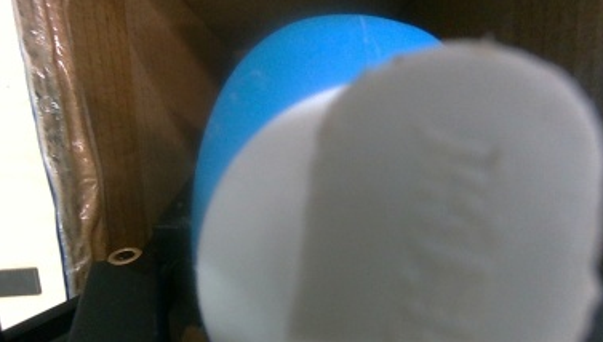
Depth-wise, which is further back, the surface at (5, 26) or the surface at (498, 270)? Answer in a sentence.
The surface at (5, 26) sits farther back.

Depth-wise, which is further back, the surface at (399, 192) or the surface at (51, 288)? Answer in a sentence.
The surface at (51, 288) sits farther back.

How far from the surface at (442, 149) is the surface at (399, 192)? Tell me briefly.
About 10 mm apart.

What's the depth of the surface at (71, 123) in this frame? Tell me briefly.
60 mm from the camera.

